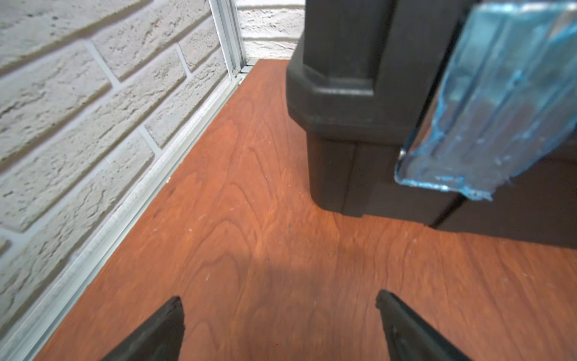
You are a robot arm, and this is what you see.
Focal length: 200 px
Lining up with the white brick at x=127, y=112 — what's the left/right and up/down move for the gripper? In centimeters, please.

19.7 to the left / 4.8 up

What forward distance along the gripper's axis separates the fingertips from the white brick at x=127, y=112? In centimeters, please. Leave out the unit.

20.0

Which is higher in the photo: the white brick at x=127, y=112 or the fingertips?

the white brick at x=127, y=112

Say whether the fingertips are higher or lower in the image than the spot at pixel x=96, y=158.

lower

